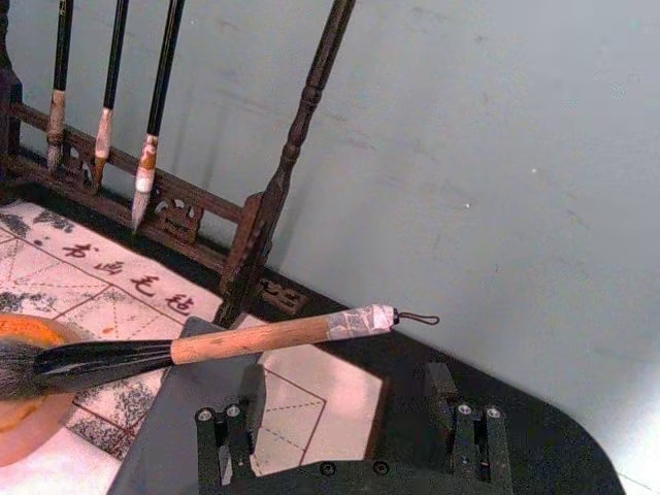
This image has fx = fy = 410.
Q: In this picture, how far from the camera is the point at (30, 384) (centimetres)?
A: 22.0cm
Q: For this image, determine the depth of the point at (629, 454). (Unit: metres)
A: 0.427m
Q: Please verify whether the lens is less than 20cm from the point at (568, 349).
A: No
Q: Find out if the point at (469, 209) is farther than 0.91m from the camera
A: No
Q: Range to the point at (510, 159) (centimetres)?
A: 36.0cm
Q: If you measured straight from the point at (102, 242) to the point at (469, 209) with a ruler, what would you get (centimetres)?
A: 35.2cm
